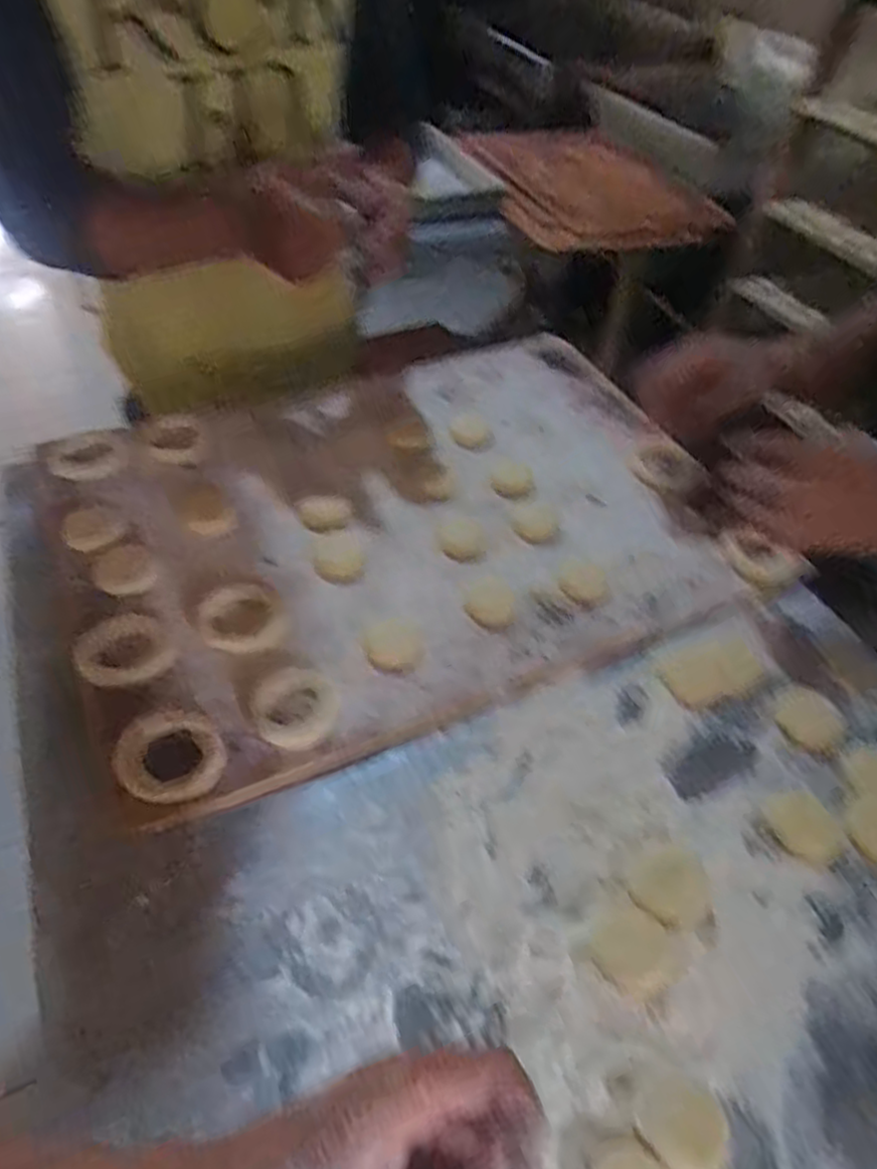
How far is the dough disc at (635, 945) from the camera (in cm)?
42.3
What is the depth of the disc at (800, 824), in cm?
49.4
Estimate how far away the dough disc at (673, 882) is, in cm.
45.5
